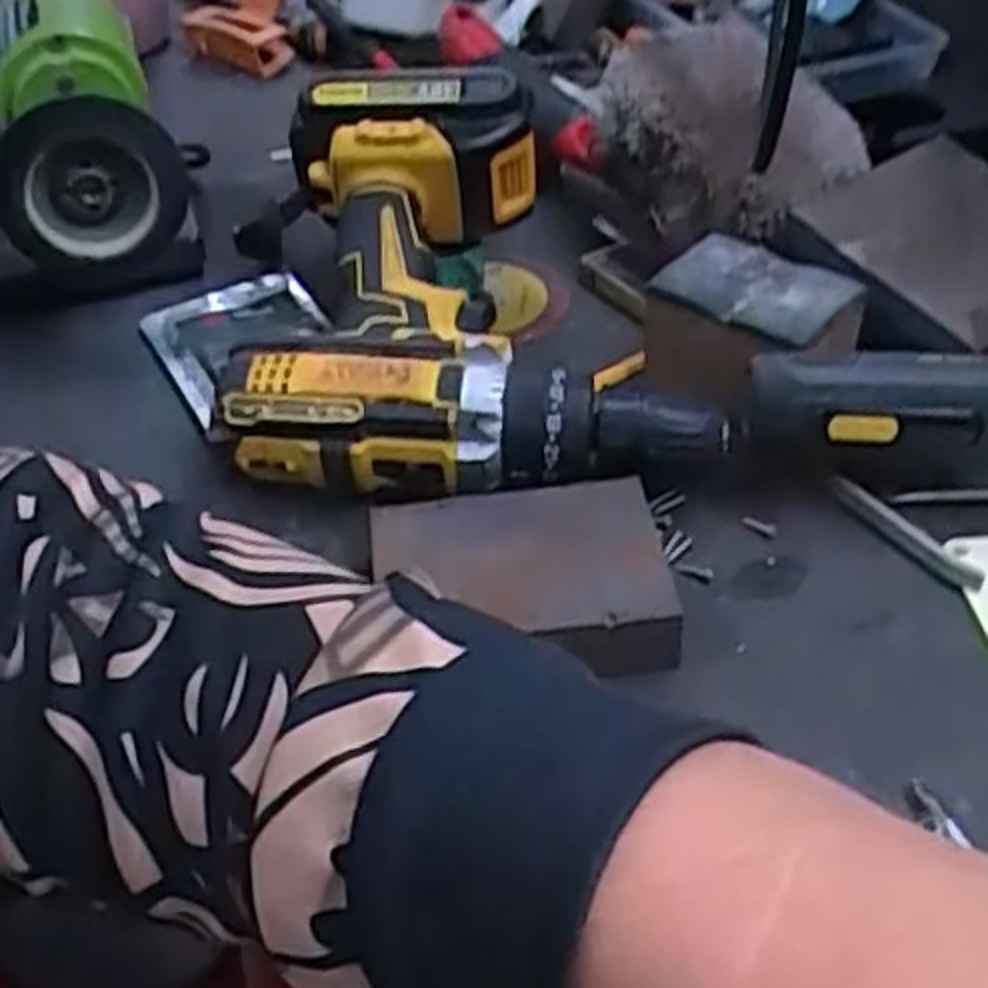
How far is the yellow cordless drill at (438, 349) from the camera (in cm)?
49.7
